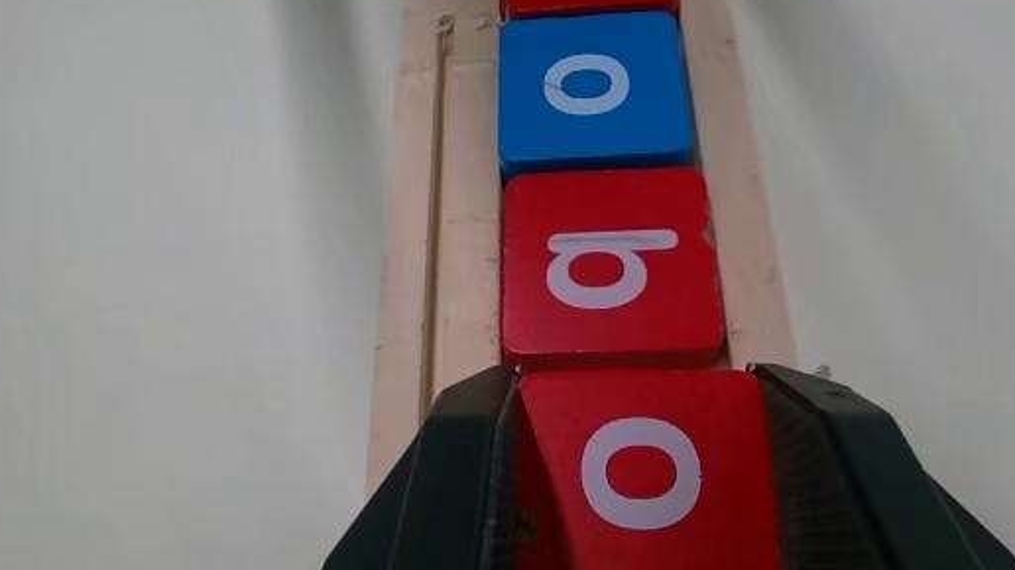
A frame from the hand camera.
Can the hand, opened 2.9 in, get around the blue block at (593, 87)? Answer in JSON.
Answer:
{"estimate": true}
